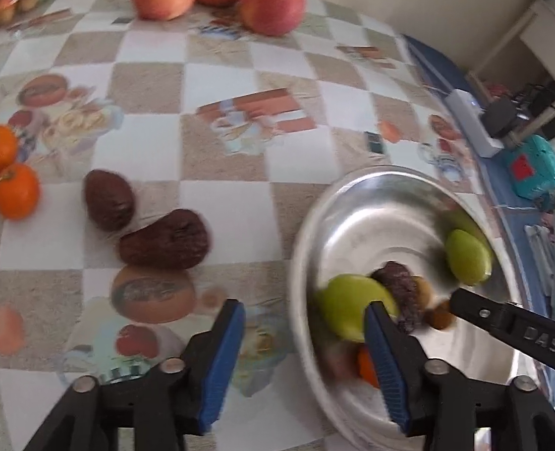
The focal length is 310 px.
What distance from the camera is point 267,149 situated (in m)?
0.243

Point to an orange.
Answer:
(367, 367)

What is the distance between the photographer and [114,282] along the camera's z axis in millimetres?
166

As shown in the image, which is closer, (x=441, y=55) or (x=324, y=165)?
(x=324, y=165)

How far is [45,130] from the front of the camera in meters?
0.184

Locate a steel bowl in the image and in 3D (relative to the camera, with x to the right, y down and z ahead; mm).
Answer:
(346, 213), at (52, -9, 231)

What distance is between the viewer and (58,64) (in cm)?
20.6

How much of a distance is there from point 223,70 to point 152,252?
188 millimetres

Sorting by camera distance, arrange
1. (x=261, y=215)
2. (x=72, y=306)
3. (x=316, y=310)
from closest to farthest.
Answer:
(x=72, y=306), (x=316, y=310), (x=261, y=215)

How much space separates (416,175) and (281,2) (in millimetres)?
236

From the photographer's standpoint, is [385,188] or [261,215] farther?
[385,188]

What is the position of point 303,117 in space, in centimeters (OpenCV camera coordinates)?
(2.3, -9.8, 26.8)

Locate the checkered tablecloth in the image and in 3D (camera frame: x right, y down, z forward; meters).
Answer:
[220,82], at (-0.052, -0.127, 0.253)

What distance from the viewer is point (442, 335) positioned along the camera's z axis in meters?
0.225

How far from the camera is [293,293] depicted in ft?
0.545

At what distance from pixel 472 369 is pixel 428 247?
0.123 meters

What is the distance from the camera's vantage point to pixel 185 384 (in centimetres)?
7.2

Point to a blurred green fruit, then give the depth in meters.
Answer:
[354, 306], 0.169 meters

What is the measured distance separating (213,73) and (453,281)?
296mm

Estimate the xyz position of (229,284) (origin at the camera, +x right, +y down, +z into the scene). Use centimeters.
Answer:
(-3.0, 3.7, 19.0)

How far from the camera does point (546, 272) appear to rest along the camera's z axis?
32.1cm
